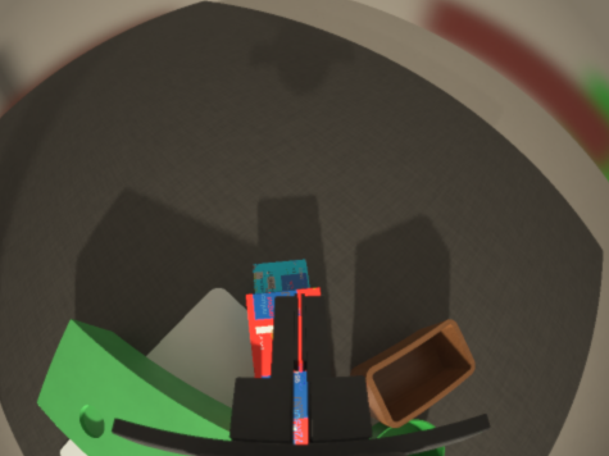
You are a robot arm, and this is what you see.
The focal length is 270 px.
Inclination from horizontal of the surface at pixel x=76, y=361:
0 deg
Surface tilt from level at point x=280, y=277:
0 deg
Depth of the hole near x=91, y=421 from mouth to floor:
0.6 cm
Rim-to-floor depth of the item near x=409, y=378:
4.7 cm
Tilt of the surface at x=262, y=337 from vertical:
80 deg
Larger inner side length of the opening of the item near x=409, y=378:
8.5 cm
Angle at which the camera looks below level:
61 deg
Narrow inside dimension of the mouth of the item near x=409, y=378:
4.6 cm
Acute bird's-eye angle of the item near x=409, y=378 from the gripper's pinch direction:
24 deg
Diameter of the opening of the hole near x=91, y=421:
2.7 cm
